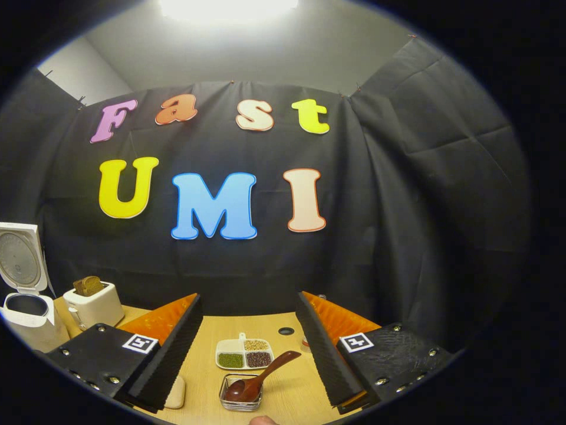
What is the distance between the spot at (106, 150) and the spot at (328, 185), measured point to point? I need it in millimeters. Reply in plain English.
About 1085 millimeters.
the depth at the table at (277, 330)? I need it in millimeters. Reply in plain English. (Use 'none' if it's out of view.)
Somewhere near 520 millimeters.
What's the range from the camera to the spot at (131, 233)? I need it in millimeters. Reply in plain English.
Close to 581 millimeters.
